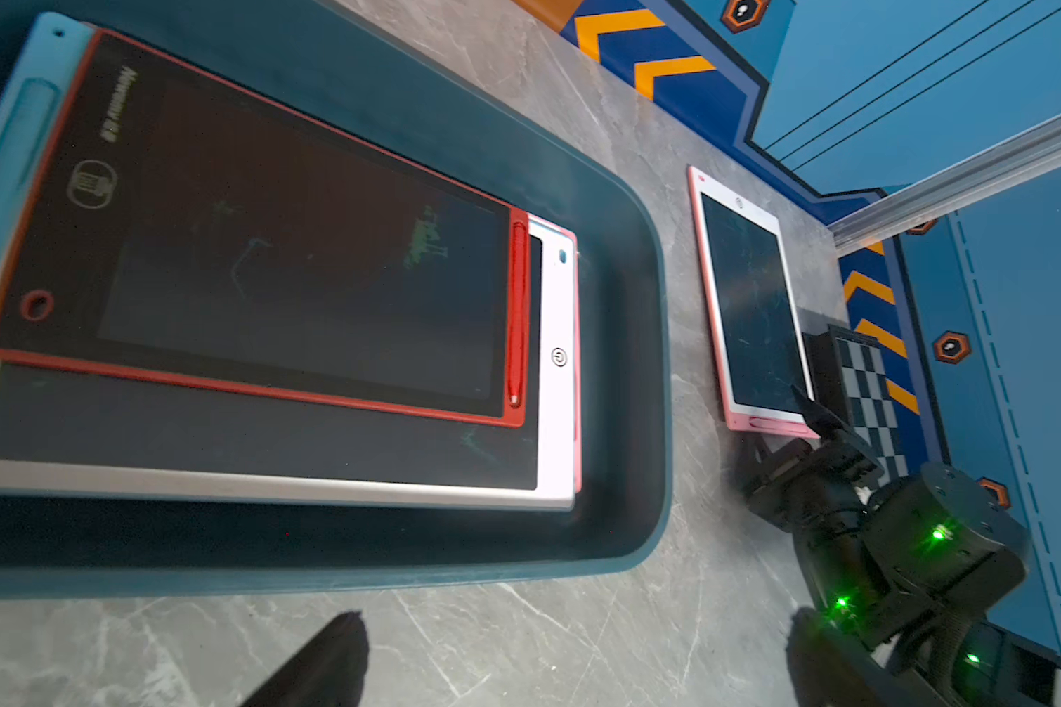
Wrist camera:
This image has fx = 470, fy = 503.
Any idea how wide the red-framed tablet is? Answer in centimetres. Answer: 14.3
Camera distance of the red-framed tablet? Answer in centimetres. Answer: 23.3
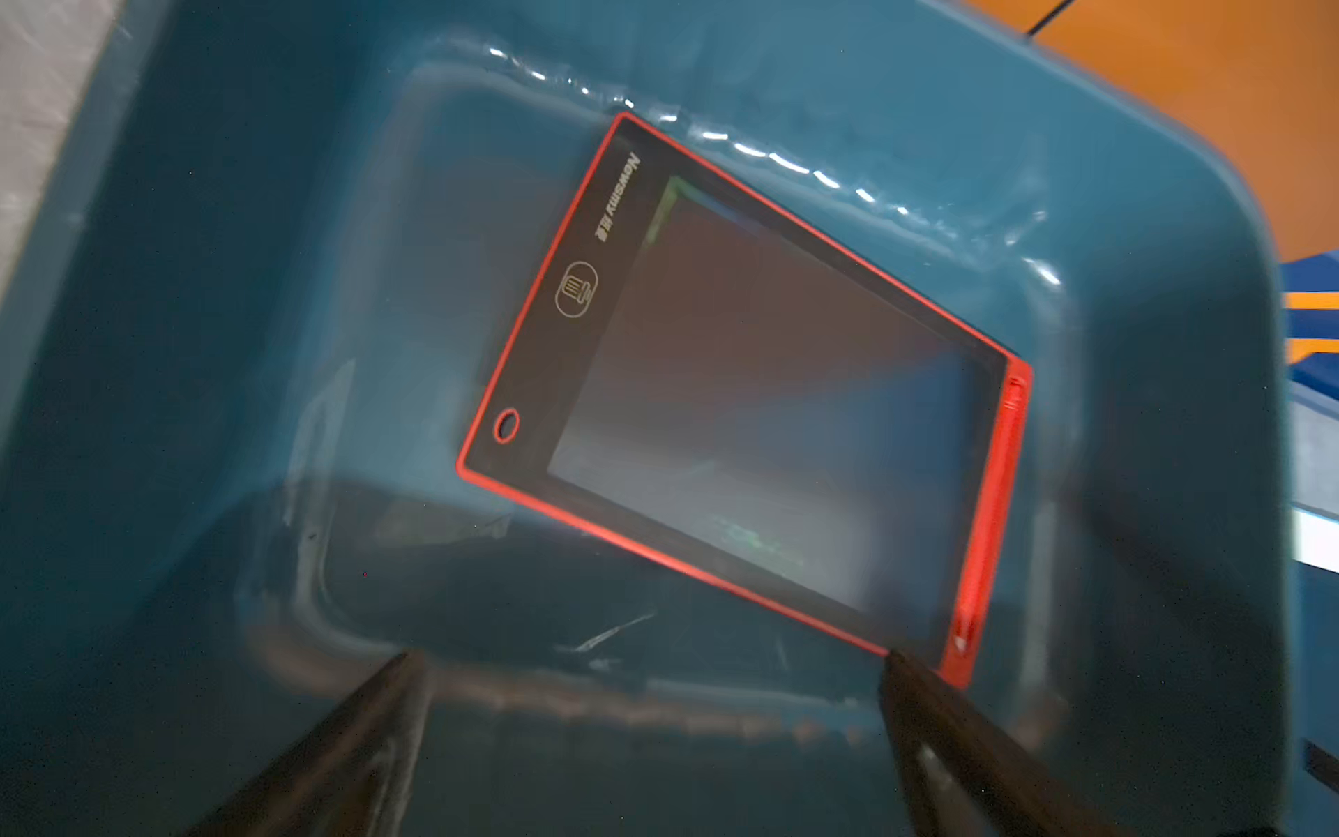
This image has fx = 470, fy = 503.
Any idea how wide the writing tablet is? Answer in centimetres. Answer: 14.1
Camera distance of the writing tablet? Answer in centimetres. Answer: 18.9
